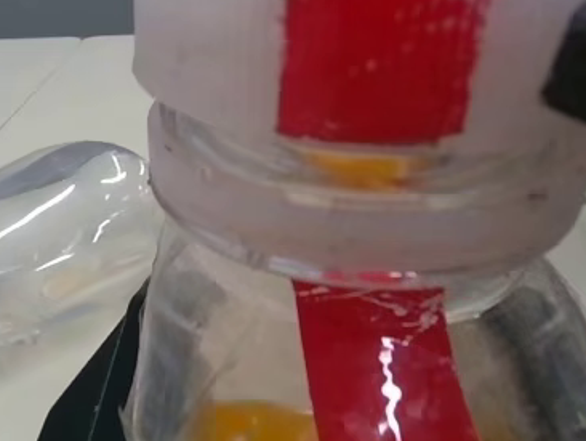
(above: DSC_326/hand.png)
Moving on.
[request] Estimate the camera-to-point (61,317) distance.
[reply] The camera is 255 mm from point (61,317).
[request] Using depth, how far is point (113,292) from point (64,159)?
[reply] It's about 61 mm.
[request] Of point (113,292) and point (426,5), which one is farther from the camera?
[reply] Point (113,292) sits farther back.
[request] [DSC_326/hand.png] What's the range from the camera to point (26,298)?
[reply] It's roughly 235 mm from the lens.
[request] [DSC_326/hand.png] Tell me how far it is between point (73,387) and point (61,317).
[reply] 198 mm or so.
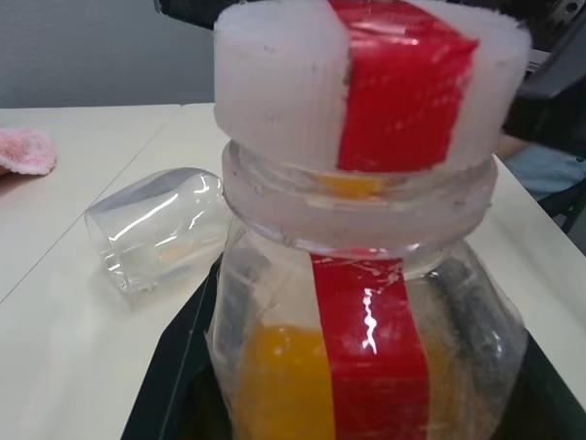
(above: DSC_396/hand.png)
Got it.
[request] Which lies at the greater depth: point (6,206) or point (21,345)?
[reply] I think point (6,206).
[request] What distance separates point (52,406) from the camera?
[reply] Around 192 mm.
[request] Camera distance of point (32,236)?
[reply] Roughly 321 mm from the viewpoint.
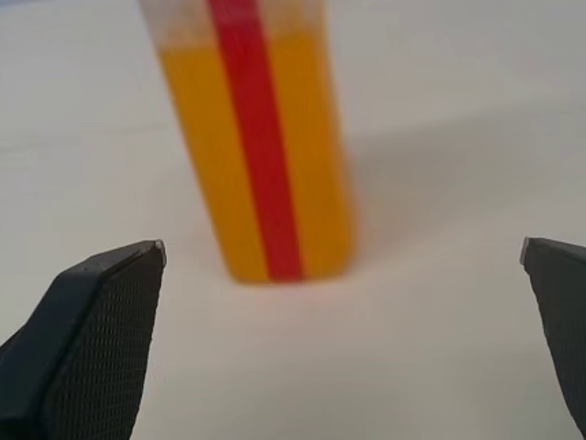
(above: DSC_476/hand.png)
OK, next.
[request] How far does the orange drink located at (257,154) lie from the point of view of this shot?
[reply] Its depth is about 152 mm.
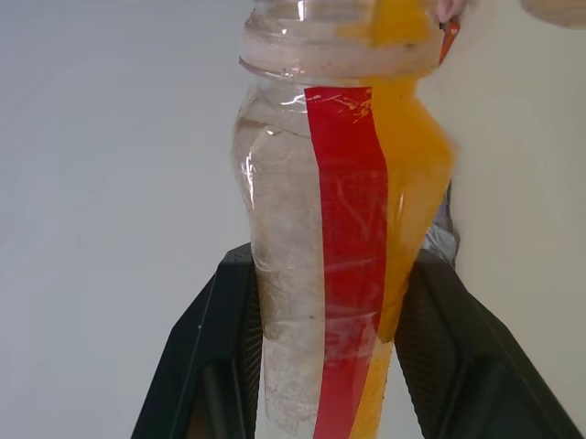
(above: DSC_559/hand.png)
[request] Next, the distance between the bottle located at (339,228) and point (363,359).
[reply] Roughly 37 mm in a straight line.
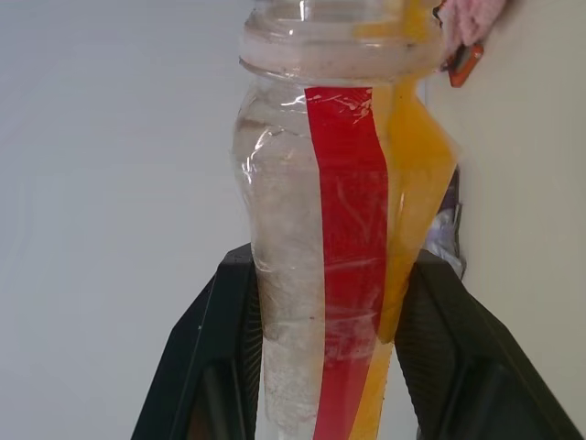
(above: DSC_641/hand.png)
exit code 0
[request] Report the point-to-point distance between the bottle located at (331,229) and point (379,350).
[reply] About 37 mm apart.
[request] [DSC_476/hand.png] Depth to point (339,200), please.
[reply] Depth: 161 mm.
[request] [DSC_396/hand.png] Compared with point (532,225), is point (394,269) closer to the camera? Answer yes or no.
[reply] yes
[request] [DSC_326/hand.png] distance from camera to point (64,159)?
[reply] Approximately 248 mm.
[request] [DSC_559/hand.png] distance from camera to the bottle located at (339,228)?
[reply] 67 mm.
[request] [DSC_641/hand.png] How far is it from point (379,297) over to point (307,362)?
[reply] About 26 mm.
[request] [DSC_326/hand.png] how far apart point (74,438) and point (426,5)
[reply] Just about 53 mm.
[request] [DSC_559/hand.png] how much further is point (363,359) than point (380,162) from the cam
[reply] It's 23 mm farther away.
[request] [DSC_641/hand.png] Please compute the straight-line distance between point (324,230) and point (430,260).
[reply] Roughly 27 mm.
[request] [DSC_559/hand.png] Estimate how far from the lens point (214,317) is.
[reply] It's roughly 65 mm from the lens.
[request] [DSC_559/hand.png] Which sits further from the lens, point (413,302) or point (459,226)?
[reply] Farther: point (459,226)
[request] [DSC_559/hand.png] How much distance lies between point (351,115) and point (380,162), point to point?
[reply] I'd say 10 mm.
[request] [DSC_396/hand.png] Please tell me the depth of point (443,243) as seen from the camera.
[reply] About 60 mm.
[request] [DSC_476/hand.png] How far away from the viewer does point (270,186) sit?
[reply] Estimated at 157 mm.
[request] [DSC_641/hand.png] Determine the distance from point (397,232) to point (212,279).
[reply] Around 41 mm, point to point.
